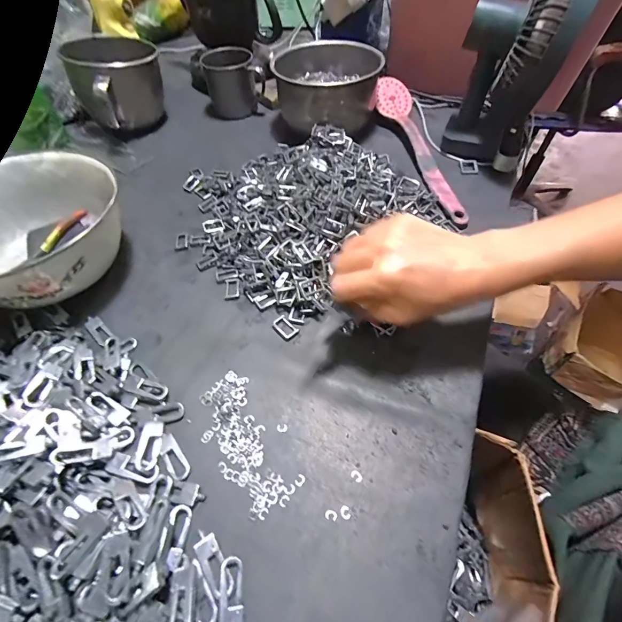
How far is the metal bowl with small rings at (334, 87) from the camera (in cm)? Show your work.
Edge pixels: (269, 64), (385, 64)
Real span across the line of sight ~ 18.4 cm
Apparent span = 385 - 269 = 116 px
Focal length ~ 340 px
Distance = focal length * real span / apparent span = 340 * 18.4 / 116 = 53.9 cm
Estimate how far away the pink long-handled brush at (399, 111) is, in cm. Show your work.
Edge pixels: (377, 81), (468, 218)
Real span across the line of sight ~ 23.8 cm
Apparent span = sqrt((468 - 377)**2 + (218 - 81)**2) = 164 px
Distance = focal length * real span / apparent span = 340 * 23.8 / 164 = 49.3 cm
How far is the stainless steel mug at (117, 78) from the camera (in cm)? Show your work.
Edge pixels: (69, 82), (163, 82)
Real span across the line of sight ~ 15.1 cm
Apparent span = 163 - 69 = 94 px
Distance = focal length * real span / apparent span = 340 * 15.1 / 94 = 54.6 cm
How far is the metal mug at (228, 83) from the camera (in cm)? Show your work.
Edge pixels: (228, 46), (228, 120)
Real span across the line of sight ~ 12.9 cm
Apparent span = 120 - 46 = 74 px
Distance = focal length * real span / apparent span = 340 * 12.9 / 74 = 59.3 cm
